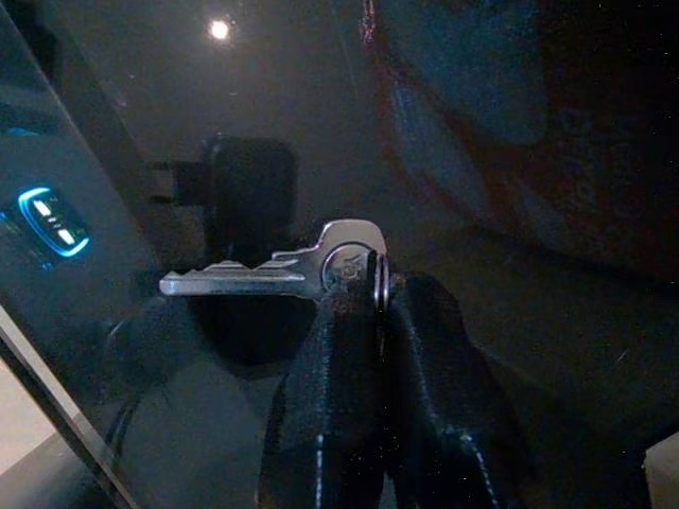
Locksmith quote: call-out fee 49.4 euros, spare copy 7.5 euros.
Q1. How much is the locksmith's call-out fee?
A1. The call-out fee is 49.4 euros.

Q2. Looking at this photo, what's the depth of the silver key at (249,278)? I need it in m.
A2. 0.115

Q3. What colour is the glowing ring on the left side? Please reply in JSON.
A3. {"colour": "blue"}

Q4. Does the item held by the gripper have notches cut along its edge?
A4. Yes, it does.

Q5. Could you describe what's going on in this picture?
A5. Two dark gripper fingers with pale stitch-like lines are holding a metal key by its head, with its toothed blade pointing left. Behind it is a dark, glossy surface with a black plug-like object and faint reddish and bluish printed shapes. A small glowing light ring shines at the left, and a bright spot of light shows near the top.

